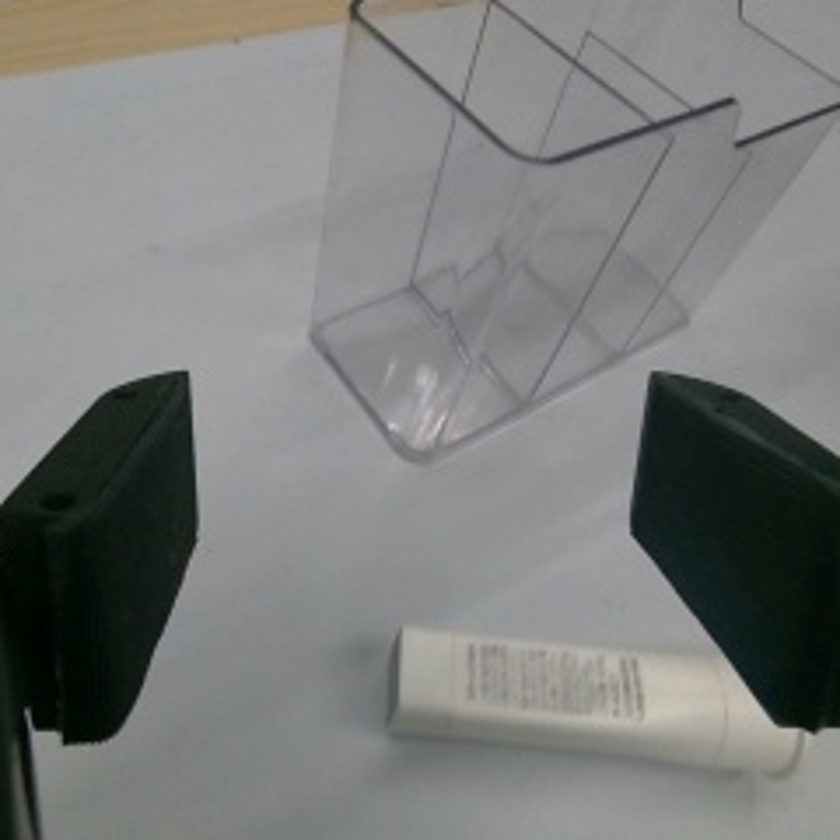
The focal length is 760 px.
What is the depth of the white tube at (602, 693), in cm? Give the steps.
Physical size ~ 2.2 cm
Opposite edges: (596, 749), (607, 649)
Size in the image = sqrt((607 - 596)**2 + (749 - 649)**2) = 101 px
Depth = focal length * physical size / size in the image = 760 * 2.2 / 101 = 16.6 cm
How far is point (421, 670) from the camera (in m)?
0.166
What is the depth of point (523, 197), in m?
0.162
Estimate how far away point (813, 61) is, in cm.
40.1
